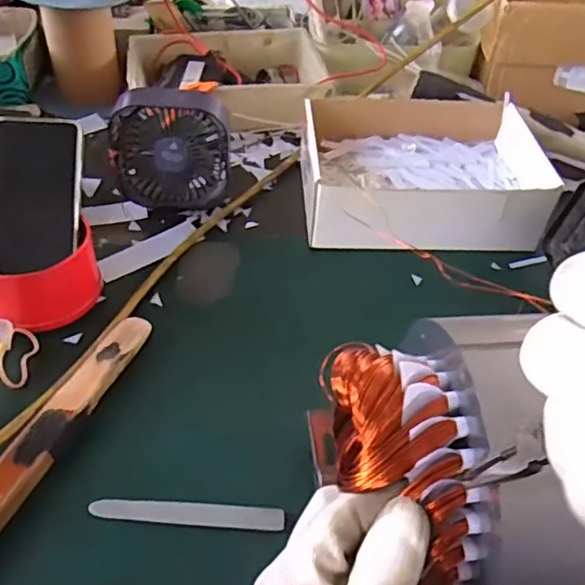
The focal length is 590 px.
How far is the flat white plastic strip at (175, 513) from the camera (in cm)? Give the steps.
Edge pixels: (88, 507), (285, 521)
Real size ~ 13.5 cm
Size in pixels = sqrt((285 - 88)**2 + (521 - 507)**2) = 197 px
Depth = focal length * real size / size in pixels = 590 * 13.5 / 197 = 40.4 cm
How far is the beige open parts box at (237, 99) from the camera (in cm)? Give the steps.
Edge pixels: (126, 83), (328, 73)
Real size ~ 26.3 cm
Size in pixels = sqrt((328 - 126)**2 + (83 - 73)**2) = 202 px
Depth = focal length * real size / size in pixels = 590 * 26.3 / 202 = 76.8 cm
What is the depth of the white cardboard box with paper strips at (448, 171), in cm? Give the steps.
Edge pixels: (301, 180), (562, 180)
Real size ~ 28.0 cm
Size in pixels = 562 - 301 = 261 px
Depth = focal length * real size / size in pixels = 590 * 28.0 / 261 = 63.3 cm
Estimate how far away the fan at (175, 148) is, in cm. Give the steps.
Edge pixels: (166, 88), (166, 208)
Real size ~ 12.4 cm
Size in pixels = 208 - 88 = 120 px
Depth = focal length * real size / size in pixels = 590 * 12.4 / 120 = 61.0 cm
